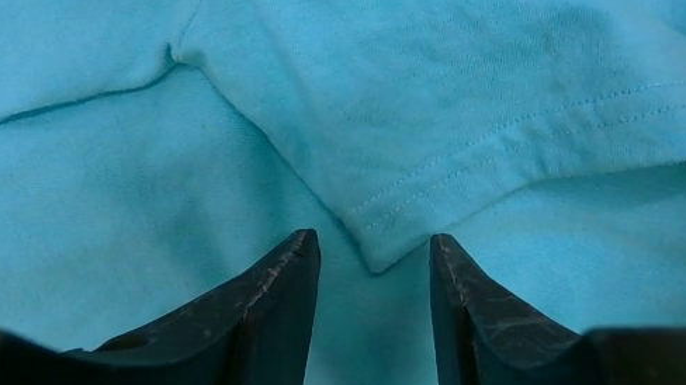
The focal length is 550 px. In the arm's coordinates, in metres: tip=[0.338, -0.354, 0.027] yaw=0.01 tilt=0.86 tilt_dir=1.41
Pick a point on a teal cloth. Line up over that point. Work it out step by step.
Teal cloth: at (565, 58)
Where the gripper would land: (368, 242)
Offset right in the image ≈ 0.048 m
Offset up in the image ≈ 0.049 m
Image right, in the arm's axes = (cos(yaw), sin(yaw)) = (cos(0.01), sin(0.01)) = (1.000, 0.010)
Image up, in the arm's axes = (-sin(yaw), cos(yaw)) = (-0.010, 1.000)
Move = offset right × image right + offset up × image up = 0.048 × (1.000, 0.010) + 0.049 × (-0.010, 1.000) = (0.048, 0.049) m
Target = tip + move = (0.338, -0.354) + (0.048, 0.049) = (0.386, -0.305) m
Distance to move = √(0.048² + 0.049²) = 0.069 m
Lined up before the move (within 0.02 m)? 0.069 ≥ 0.02, so no
